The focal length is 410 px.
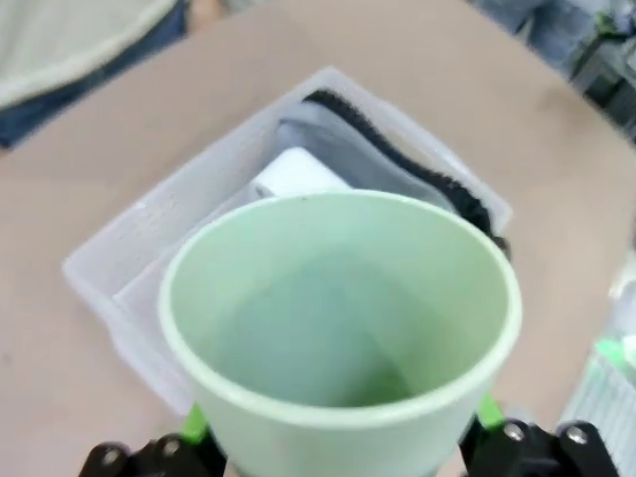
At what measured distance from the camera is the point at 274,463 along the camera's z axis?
0.081 meters

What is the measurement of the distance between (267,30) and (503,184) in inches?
14.26

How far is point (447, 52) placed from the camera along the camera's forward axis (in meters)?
0.567

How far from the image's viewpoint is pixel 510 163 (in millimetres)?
486

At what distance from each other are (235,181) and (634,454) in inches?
29.63

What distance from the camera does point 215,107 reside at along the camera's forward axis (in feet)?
1.410

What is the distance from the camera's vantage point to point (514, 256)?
1.385 ft

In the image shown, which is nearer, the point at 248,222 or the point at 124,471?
the point at 124,471

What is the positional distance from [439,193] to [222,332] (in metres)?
0.231

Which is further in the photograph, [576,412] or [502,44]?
[502,44]

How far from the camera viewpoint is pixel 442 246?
0.116 meters

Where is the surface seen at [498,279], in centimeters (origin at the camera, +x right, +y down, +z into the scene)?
(4.5, 1.0, 9.5)

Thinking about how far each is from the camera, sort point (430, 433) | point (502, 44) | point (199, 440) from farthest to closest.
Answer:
point (502, 44)
point (199, 440)
point (430, 433)

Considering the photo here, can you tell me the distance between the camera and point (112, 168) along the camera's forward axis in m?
0.373

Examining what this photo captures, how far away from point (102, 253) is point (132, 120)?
0.650 feet

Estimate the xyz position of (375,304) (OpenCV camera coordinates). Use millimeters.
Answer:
(20, 22, 139)

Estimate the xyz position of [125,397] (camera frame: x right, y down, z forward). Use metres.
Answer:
(-0.153, 0.124, 0.289)

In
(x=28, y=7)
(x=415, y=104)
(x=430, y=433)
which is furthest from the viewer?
(x=415, y=104)

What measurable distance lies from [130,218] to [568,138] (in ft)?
1.973

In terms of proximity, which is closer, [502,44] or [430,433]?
[430,433]

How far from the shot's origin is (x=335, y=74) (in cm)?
39.0

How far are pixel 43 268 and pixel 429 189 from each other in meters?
0.338

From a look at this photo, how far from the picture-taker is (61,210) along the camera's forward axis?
34.4 centimetres
